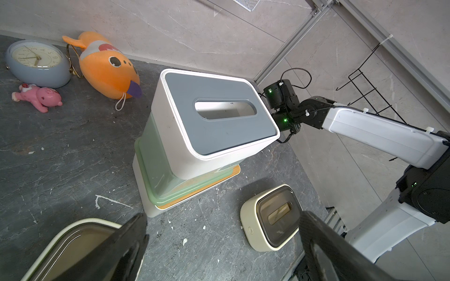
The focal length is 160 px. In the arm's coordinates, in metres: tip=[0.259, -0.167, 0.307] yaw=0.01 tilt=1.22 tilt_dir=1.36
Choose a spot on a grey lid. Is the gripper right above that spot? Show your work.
Grey lid: at (213, 135)
Where the gripper would land: (142, 256)
Error right in the image ≈ 0.009 m
Error up in the image ≈ 0.096 m
Image right, in the arm's axes = (cos(yaw), sin(yaw)) = (cos(0.01), sin(0.01)) = (1.000, 0.010)
Image up, in the arm's axes = (-sin(yaw), cos(yaw)) = (-0.010, 1.000)
Move = error right × image right + error up × image up = 0.009 × (1.000, 0.010) + 0.096 × (-0.010, 1.000) = (0.008, 0.096) m
Target = tip + move = (0.259, -0.167) + (0.008, 0.096) = (0.267, -0.071) m
Length of the move = √(0.008² + 0.096²) = 0.096 m
Lined up (within 0.02 m)? 0.096 ≥ 0.02, so no
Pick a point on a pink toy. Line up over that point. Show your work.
Pink toy: at (41, 97)
Where the gripper would land: (142, 256)
Error right in the image ≈ -0.257 m
Error up in the image ≈ 0.222 m
Image right, in the arm's axes = (cos(yaw), sin(yaw)) = (cos(0.01), sin(0.01)) = (1.000, 0.010)
Image up, in the arm's axes = (-sin(yaw), cos(yaw)) = (-0.010, 1.000)
Move = error right × image right + error up × image up = -0.257 × (1.000, 0.010) + 0.222 × (-0.010, 1.000) = (-0.259, 0.219) m
Target = tip + move = (0.259, -0.167) + (-0.259, 0.219) = (0.000, 0.052) m
Length of the move = √((-0.259)² + 0.219²) = 0.339 m
Lined up to begin with (within 0.02 m)? 0.339 ≥ 0.02, so no
